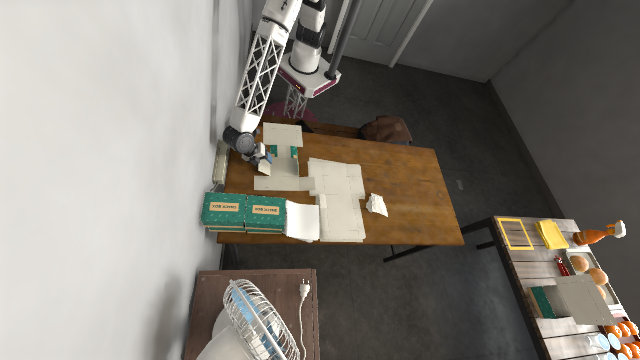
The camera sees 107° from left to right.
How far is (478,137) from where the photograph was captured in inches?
116.59

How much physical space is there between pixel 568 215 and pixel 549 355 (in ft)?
7.231

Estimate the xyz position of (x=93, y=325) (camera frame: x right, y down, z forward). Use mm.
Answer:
(-278, 178, 296)

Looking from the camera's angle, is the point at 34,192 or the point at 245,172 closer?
the point at 34,192

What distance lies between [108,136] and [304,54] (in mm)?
1435

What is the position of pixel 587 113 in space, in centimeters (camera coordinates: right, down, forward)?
(273.9, -68.1, 246.7)

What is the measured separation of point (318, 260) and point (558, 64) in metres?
3.468

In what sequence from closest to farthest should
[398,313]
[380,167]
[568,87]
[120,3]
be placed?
[120,3]
[380,167]
[398,313]
[568,87]

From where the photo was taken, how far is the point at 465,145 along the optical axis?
2.822m

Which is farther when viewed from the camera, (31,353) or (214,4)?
(214,4)

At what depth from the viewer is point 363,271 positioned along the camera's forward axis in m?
1.808

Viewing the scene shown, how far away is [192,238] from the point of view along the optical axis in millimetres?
759

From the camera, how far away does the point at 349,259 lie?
1.822 meters

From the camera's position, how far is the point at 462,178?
2553mm

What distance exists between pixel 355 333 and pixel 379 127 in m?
1.403

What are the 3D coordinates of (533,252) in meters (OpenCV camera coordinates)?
(1.191, 0.405, 1.344)

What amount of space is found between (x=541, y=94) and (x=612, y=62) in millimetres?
600

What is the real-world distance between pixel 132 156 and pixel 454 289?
227.6 centimetres

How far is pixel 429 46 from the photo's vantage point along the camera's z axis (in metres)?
3.058

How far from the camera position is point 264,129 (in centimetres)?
124.5

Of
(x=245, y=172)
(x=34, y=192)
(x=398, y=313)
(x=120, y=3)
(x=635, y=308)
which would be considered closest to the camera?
(x=34, y=192)

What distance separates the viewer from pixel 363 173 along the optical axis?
1.285m

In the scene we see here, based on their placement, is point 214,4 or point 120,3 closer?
point 120,3
